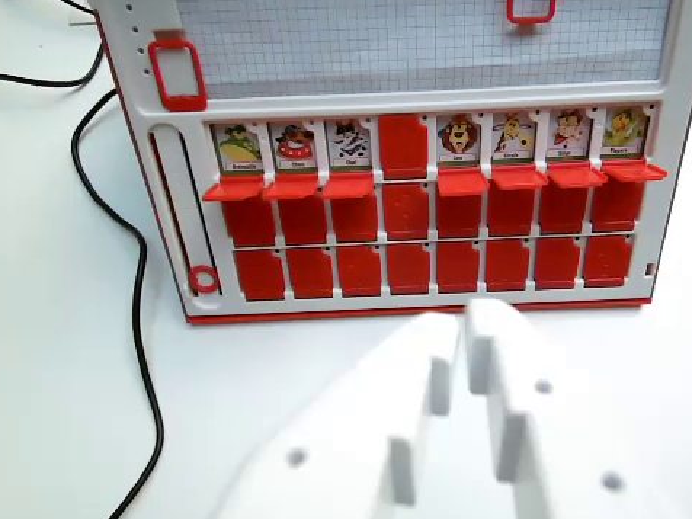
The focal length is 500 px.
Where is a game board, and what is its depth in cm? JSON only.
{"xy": [417, 133], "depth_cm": 27.7}
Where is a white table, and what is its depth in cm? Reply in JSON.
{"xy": [25, 333], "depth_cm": 32.7}
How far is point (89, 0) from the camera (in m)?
0.238
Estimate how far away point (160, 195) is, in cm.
28.9
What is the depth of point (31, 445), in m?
0.301
